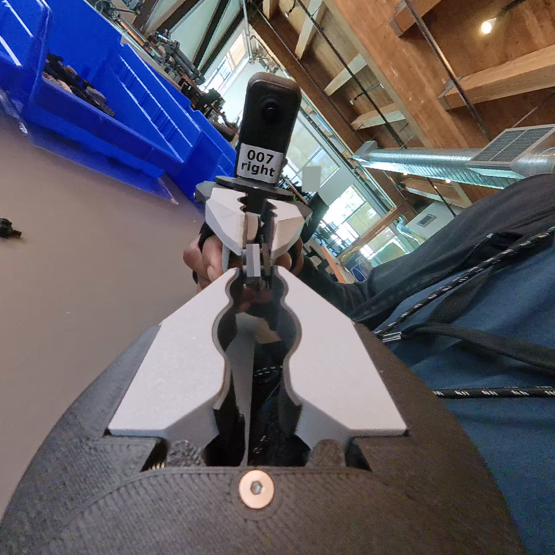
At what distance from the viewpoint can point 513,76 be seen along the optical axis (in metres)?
3.254

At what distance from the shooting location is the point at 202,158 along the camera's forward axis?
19.67 inches

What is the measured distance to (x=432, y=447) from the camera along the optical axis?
6.1 centimetres

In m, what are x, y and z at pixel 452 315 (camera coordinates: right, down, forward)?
(0.134, 0.031, 0.231)

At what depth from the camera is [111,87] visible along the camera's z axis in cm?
51.0

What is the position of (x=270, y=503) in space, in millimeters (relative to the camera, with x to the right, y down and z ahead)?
(-1, 39, 46)

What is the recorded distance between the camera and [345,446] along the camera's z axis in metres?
0.062

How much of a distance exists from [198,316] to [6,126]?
332 millimetres

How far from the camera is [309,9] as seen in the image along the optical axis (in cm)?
533.0

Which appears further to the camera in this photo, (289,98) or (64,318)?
(289,98)

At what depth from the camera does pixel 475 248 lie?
0.885 feet

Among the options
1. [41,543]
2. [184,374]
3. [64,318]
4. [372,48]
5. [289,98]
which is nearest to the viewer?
[41,543]

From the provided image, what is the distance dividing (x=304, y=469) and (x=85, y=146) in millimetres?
437

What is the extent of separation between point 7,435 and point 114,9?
2.760m

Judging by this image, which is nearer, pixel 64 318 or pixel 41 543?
pixel 41 543

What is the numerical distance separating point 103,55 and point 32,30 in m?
0.325

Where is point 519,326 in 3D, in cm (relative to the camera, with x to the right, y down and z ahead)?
(15.4, 3.3, 19.4)

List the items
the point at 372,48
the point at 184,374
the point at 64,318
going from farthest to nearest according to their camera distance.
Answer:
the point at 372,48
the point at 64,318
the point at 184,374

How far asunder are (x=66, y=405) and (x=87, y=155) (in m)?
0.326

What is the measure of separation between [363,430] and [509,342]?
16.8cm

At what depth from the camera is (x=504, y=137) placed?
3320mm

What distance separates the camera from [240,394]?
252 mm
